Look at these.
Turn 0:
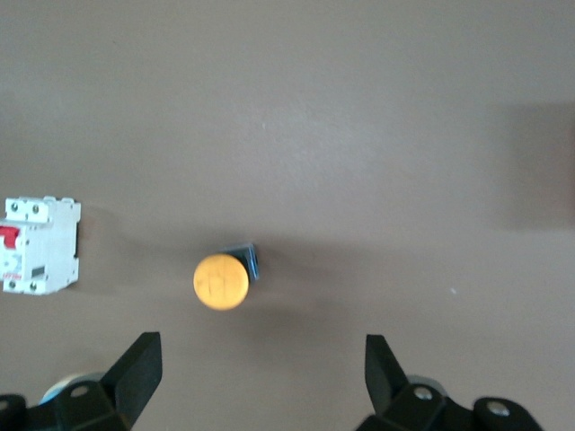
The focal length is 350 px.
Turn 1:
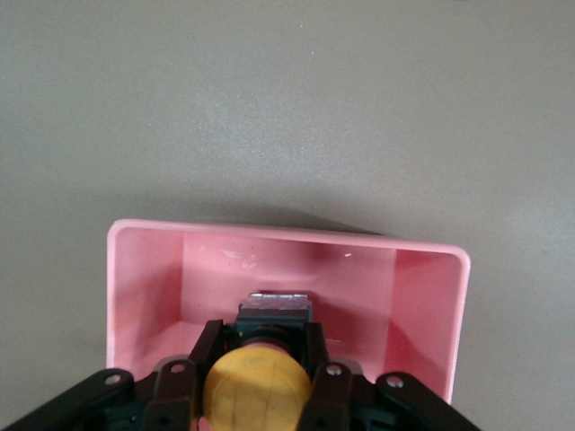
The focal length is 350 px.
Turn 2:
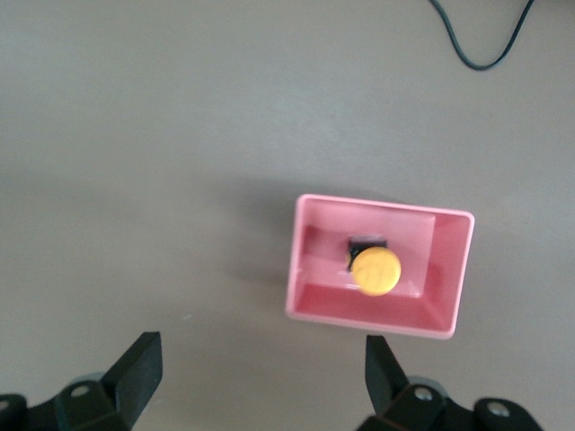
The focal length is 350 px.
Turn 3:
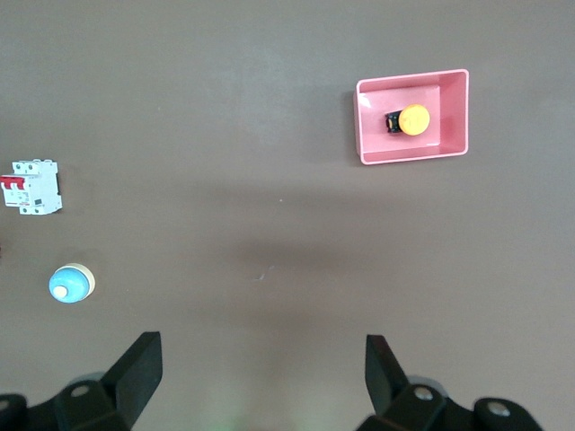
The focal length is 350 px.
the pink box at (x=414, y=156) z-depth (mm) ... 480
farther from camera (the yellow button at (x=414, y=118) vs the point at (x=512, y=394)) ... point at (x=512, y=394)
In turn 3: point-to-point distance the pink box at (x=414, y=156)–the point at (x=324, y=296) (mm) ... 271
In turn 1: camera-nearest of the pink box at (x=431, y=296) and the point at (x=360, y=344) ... pink box at (x=431, y=296)
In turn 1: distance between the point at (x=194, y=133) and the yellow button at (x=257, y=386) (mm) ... 145
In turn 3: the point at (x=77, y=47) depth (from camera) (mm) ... 499
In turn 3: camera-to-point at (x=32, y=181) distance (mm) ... 490
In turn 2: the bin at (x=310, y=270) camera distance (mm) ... 367
